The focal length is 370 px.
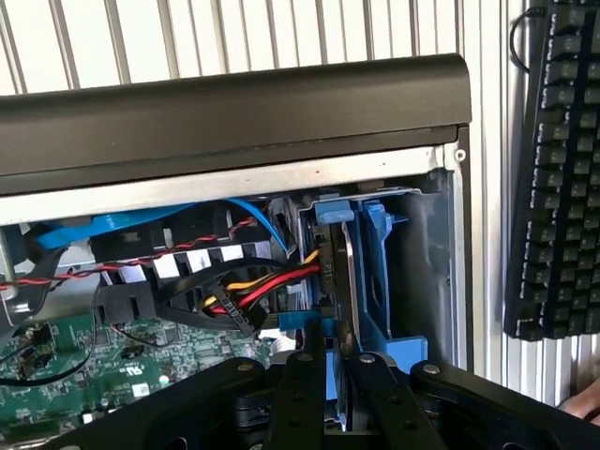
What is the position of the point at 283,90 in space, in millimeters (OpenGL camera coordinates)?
(-6, 55, -145)

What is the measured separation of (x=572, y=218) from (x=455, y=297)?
8.92 inches

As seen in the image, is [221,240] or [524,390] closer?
[221,240]

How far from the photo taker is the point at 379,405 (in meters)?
0.082

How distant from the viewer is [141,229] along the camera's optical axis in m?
0.216

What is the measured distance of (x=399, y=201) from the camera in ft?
0.713

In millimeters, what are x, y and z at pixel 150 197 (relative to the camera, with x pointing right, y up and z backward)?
(-60, 13, -148)

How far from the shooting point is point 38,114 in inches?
5.43

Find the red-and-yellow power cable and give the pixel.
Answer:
[270, 284]

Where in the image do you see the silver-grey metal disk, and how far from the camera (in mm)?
(342,282), 183 mm

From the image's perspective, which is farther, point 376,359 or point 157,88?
point 157,88

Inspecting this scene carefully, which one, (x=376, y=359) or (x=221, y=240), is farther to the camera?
(x=221, y=240)

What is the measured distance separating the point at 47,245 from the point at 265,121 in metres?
0.119

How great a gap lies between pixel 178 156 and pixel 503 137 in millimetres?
314

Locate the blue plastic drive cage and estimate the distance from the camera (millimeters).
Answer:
(379, 253), 206 millimeters

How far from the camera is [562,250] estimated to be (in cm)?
32.6

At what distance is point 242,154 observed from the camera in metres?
0.148

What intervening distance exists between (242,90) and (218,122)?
0.051ft

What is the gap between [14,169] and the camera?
139 mm

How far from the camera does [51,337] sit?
306 millimetres
